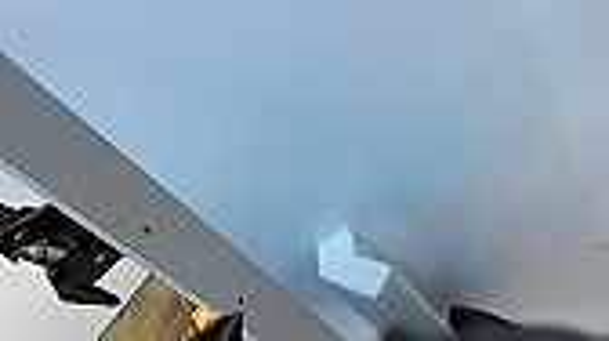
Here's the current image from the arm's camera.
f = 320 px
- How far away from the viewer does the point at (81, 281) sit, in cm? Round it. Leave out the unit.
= 36
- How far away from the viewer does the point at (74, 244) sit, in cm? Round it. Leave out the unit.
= 36
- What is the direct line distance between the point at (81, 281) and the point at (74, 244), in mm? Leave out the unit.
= 42
